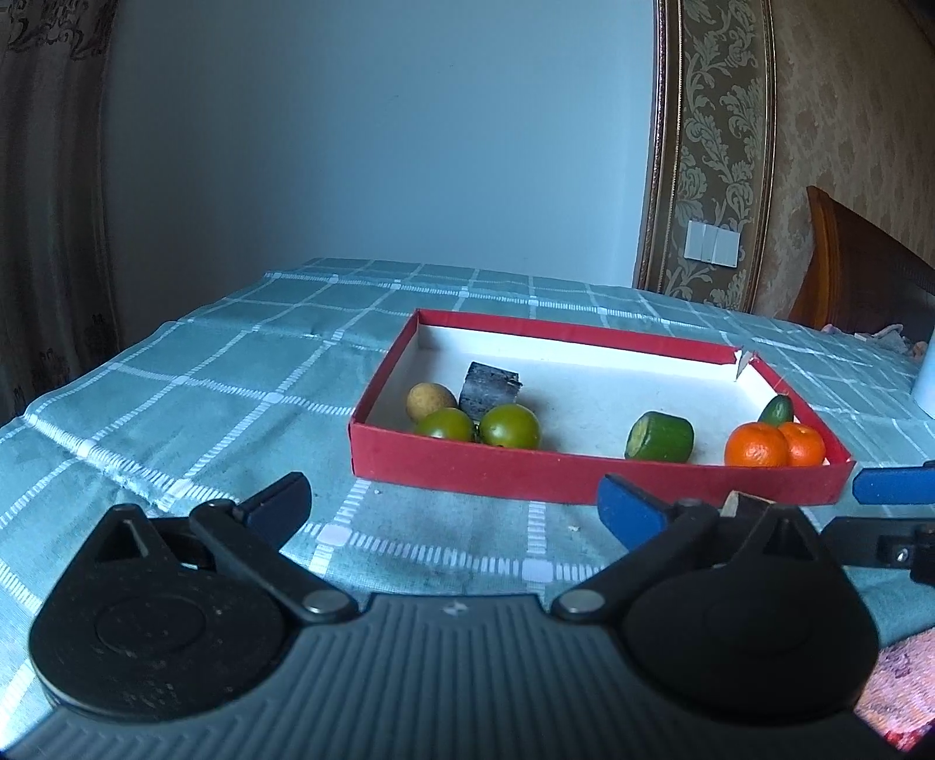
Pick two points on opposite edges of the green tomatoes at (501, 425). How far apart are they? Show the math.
True span ≈ 3.2 cm
Opposite edges: (479, 424), (540, 427)
Apparent span = √((540 - 479)² + (427 - 424)²) = 61 px
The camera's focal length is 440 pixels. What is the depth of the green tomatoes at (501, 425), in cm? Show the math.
Distance from the camera = focal length × true span / apparent span = 440 × 3.2 / 61 = 23.1 cm
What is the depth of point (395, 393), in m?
0.291
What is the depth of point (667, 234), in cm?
85.3
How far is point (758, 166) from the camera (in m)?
0.808
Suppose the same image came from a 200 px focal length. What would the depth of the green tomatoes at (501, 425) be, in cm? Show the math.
Distance from the camera = focal length × true span / apparent span = 200 × 3.2 / 61 = 10.5 cm
